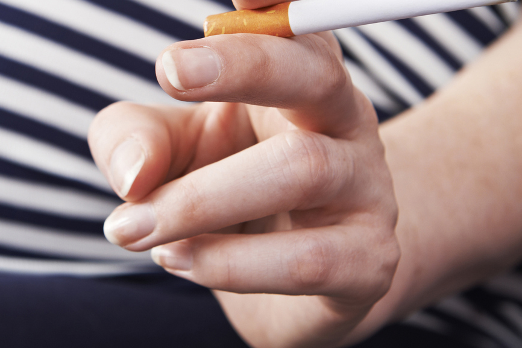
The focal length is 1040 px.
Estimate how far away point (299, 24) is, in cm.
23.2
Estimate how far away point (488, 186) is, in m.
0.334
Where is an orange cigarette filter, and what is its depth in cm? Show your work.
Pixel: (252, 22)
Opposite edges: (202, 25), (289, 19)
Span in the image = √((289 - 202)² + (25 - 19)²) = 87 px
Physical span ≈ 2.0 cm
Depth = focal length · physical span / span in the image = 1040 · 2.0 / 87 = 23.9 cm
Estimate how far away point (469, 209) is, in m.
0.328
